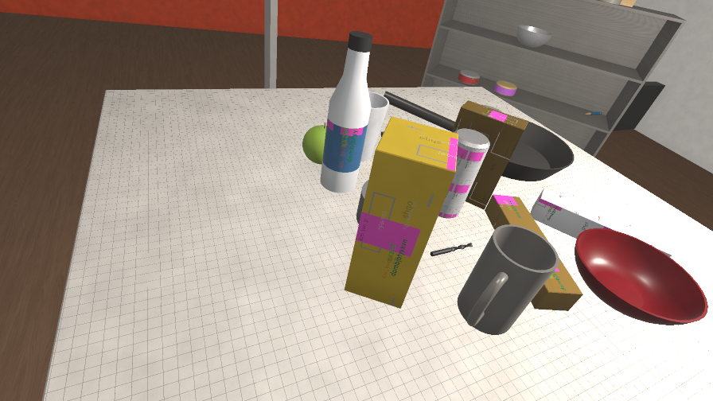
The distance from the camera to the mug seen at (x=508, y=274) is 0.348 m.
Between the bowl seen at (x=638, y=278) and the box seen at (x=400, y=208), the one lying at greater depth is the bowl.
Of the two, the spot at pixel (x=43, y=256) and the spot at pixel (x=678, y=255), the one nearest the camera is the spot at pixel (x=678, y=255).
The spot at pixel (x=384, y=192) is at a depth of 0.321 m.
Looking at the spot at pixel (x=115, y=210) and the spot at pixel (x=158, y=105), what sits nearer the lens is the spot at pixel (x=115, y=210).
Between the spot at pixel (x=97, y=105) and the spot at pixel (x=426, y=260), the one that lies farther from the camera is the spot at pixel (x=97, y=105).
